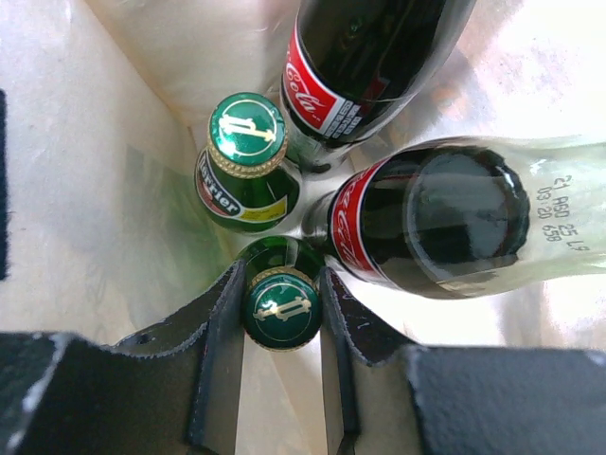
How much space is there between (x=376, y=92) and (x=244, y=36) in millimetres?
81

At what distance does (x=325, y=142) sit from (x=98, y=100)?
0.116 metres

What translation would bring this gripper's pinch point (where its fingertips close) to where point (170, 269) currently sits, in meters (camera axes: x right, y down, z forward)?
(-0.054, 0.000, 0.019)

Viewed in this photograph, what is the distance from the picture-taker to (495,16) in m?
0.136

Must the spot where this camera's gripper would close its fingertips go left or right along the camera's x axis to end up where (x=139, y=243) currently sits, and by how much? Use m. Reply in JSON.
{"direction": "left", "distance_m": 0.054}

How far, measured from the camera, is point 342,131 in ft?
0.583

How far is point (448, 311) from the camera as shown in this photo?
0.851 feet

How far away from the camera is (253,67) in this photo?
0.209 m

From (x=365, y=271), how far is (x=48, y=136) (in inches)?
4.73

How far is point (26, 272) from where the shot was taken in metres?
0.073

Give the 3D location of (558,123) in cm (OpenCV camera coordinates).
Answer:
(9.7, -4.0, 13.8)

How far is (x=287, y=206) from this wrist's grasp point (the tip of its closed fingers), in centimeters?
6.6

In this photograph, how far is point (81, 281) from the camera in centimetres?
9.4

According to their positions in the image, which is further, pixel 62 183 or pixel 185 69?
pixel 185 69

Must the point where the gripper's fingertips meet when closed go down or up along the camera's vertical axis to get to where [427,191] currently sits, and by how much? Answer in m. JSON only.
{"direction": "up", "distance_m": 0.030}

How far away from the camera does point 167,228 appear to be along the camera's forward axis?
17.5 centimetres

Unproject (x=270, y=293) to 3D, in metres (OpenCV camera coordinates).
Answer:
(-0.010, 0.019, 0.113)

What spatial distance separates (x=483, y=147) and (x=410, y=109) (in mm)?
125

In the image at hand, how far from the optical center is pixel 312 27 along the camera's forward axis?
132 millimetres

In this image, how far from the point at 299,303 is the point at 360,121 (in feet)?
0.316

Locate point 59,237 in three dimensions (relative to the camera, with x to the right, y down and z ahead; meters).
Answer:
(-0.056, 0.002, 0.085)

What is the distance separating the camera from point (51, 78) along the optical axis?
3.41 inches

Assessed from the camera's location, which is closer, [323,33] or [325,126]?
[323,33]

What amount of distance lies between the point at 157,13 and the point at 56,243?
101 mm

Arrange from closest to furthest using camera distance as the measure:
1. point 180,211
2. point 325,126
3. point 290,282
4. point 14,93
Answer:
point 14,93 → point 290,282 → point 325,126 → point 180,211

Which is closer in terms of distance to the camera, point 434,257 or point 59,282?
point 59,282

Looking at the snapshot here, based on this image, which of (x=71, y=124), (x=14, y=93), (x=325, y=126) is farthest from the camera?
(x=325, y=126)
